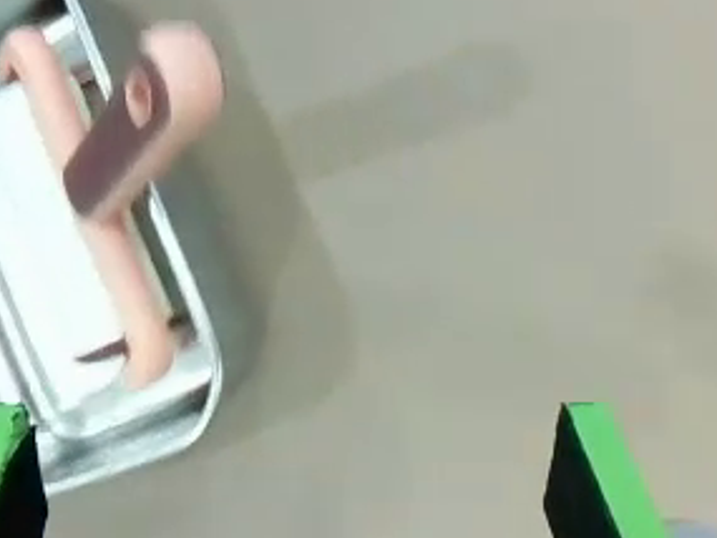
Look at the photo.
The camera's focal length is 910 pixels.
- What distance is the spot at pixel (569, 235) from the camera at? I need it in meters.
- 0.310 m.
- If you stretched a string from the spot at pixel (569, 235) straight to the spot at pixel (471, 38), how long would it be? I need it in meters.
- 0.077 m.
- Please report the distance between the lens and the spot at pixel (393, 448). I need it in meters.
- 0.338 m.
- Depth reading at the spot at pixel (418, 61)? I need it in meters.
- 0.317 m.
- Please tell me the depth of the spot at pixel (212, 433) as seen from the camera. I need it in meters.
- 0.357 m.
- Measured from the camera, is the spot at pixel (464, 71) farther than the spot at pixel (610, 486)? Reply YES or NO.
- YES.
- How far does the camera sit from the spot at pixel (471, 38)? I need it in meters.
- 0.311 m.
